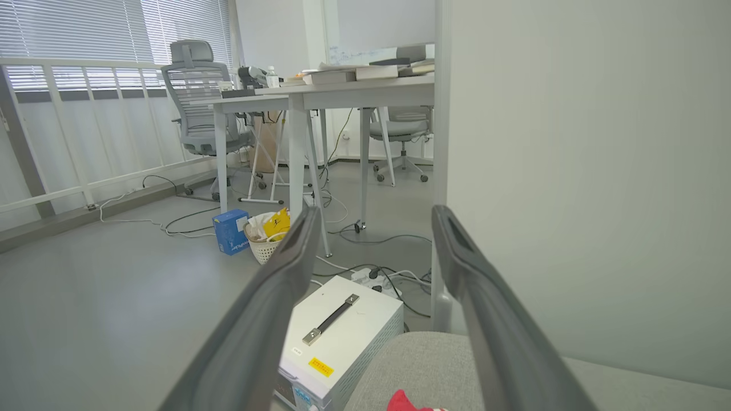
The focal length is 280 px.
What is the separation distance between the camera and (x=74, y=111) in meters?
1.80

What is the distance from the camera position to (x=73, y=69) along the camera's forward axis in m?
1.71

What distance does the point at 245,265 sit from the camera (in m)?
1.33

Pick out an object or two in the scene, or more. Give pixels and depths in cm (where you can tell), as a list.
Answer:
- blue box (229, 232): 140.8 cm
- black handle (332, 317): 73.4 cm
- garment (408, 402)

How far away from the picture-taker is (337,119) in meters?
3.10

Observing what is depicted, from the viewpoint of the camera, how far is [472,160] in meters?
0.54

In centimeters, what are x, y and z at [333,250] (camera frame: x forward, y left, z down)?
(141.5, 15.6, 27.8)

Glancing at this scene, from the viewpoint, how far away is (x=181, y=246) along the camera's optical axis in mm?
1550

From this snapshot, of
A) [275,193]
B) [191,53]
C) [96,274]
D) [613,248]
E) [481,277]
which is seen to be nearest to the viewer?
[481,277]

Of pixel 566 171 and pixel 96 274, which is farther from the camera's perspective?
pixel 96 274

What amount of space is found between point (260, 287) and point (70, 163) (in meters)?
2.70

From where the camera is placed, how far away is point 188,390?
0.05 m

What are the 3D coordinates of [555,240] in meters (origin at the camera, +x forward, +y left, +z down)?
(0.518, -0.362, 0.084)

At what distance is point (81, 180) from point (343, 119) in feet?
7.41

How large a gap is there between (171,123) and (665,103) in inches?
118.77

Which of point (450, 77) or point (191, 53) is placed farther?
point (191, 53)

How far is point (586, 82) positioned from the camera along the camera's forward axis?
0.42 metres

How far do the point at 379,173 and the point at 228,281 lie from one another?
5.640 feet
